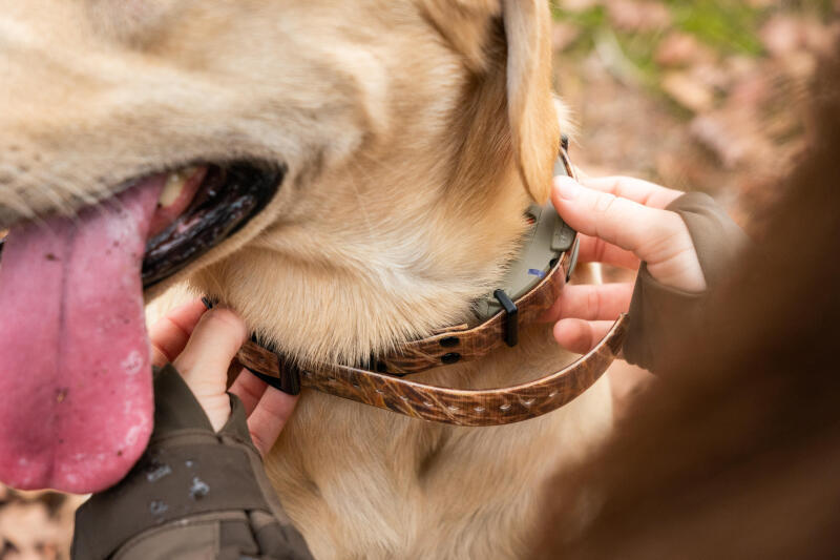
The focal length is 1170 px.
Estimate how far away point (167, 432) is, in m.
0.56
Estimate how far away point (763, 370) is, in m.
0.34
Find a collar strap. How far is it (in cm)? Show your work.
Pixel: (455, 352)
Endpoints: (259, 377), (625, 333)
Size in the image = sqrt((625 - 259)^2 + (377 - 333)^2) = 369 px
Real size: about 21.0 cm
Distance from the camera = focal length * real size / size in the image = 1170 * 21.0 / 369 = 66.6 cm
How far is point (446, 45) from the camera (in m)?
0.64
